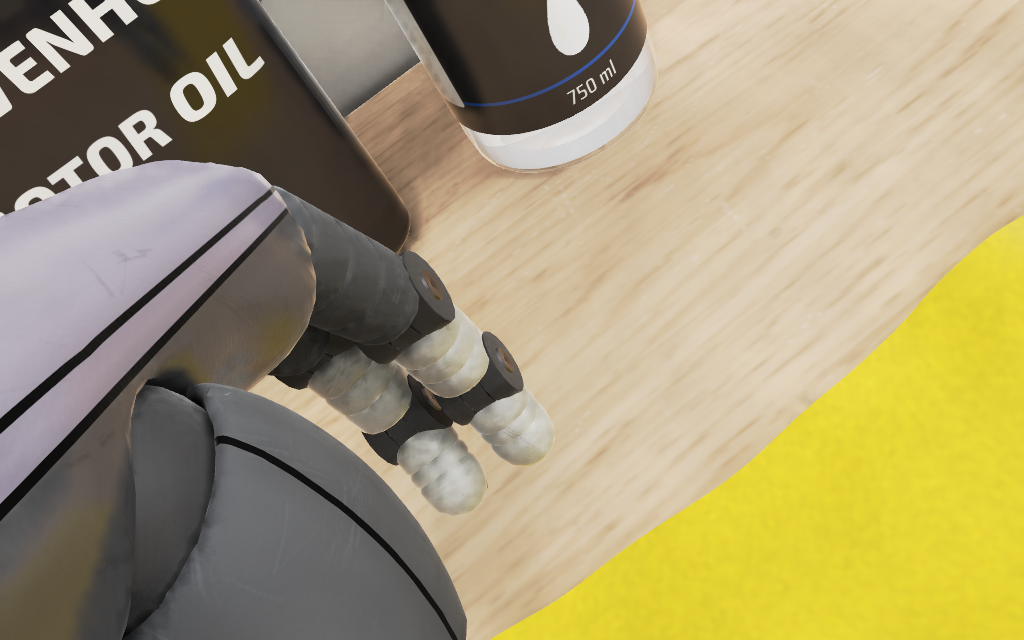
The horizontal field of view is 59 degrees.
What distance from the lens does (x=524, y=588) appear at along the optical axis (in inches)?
9.15

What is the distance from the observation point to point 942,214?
0.812ft

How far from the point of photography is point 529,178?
1.066ft

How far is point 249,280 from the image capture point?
3.96 inches

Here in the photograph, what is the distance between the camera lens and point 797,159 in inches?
11.01

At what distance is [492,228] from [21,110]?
0.485 ft

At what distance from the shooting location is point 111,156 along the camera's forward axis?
9.95 inches

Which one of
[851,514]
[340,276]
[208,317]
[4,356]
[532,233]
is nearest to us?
[4,356]

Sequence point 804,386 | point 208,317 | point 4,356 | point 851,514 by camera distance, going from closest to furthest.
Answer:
point 4,356 < point 208,317 < point 851,514 < point 804,386

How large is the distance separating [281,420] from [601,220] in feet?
0.743

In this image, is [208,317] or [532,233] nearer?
[208,317]

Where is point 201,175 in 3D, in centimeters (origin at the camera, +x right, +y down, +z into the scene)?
(-3.8, -1.8, 11.0)

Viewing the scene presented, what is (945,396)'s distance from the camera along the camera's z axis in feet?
0.682

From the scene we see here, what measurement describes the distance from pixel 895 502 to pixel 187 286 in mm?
166

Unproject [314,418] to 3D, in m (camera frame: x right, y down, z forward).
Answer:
(-0.065, 0.033, 0.298)

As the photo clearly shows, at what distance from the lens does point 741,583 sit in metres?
0.202

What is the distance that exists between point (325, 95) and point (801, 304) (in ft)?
0.526

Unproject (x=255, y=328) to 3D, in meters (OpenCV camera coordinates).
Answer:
(-0.028, 0.001, 0.100)

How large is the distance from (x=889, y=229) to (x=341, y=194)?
0.553 feet

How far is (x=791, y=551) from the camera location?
0.202 meters

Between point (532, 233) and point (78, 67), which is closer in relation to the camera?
point (78, 67)

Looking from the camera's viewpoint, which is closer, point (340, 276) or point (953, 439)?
point (340, 276)

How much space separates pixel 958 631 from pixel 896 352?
6.6cm
